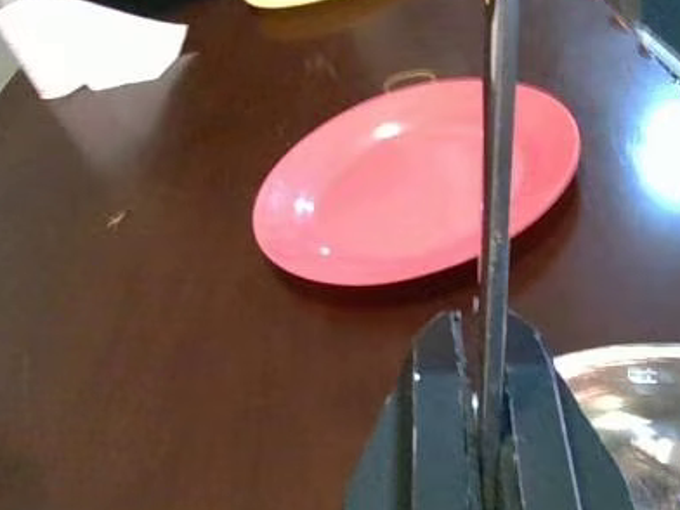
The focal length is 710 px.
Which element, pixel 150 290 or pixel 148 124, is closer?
pixel 150 290

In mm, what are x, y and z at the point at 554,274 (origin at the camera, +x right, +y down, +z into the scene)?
(107, 10, 344)

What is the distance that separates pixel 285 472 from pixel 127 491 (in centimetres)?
7.6

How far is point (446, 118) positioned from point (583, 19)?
0.544 ft

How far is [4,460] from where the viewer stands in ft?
1.23

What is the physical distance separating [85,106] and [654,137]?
0.56 m

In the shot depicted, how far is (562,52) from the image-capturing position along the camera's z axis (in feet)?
1.68

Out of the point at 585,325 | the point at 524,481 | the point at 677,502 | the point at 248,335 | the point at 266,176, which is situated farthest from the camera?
the point at 266,176

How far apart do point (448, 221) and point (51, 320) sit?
257 mm

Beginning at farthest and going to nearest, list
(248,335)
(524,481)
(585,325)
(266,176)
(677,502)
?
(266,176)
(248,335)
(585,325)
(677,502)
(524,481)

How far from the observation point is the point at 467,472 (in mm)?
73

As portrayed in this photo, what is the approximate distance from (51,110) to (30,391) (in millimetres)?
430

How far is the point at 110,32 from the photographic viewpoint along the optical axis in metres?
0.78

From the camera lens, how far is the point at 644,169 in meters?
0.38

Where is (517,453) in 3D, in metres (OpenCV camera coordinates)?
(0.019, 0.021, 0.074)

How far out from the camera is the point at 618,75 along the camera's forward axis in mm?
465

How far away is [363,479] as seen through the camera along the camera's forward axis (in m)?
0.08

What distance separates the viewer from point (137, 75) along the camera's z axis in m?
0.75

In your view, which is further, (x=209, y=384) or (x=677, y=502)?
(x=209, y=384)

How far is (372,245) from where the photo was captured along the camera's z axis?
1.337 ft

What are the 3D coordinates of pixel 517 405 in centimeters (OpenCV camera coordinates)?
(2.0, 1.7, 7.9)

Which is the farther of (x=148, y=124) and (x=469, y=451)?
(x=148, y=124)

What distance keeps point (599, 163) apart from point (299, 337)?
19.9 cm
